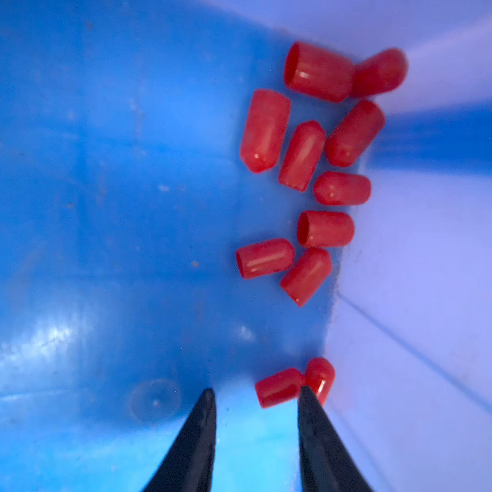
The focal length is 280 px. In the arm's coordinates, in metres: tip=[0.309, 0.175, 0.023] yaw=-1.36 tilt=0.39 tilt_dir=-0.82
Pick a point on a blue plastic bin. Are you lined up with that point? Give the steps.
Blue plastic bin: pixel (72, 199)
Spot straight below the gripper: (253, 383)
Gap right in the image ~ -0.048 m
Gap up in the image ~ 0.066 m
Image right, in the arm's axes = (cos(yaw), sin(yaw)) = (cos(-1.36), sin(-1.36)) = (0.209, -0.978)
Image up, in the arm's axes = (-sin(yaw), cos(yaw)) = (0.978, 0.209)
Move = gap right * image right + gap up * image up = -0.048 * (0.209, -0.978) + 0.066 * (0.978, 0.209) = (0.055, 0.061) m
Target = tip + move = (0.309, 0.175) + (0.055, 0.061) = (0.364, 0.236) m
Distance to move = sqrt(0.055**2 + 0.061**2) = 0.082 m
Lined up (within 0.02 m)? 0.082 >= 0.02, so no
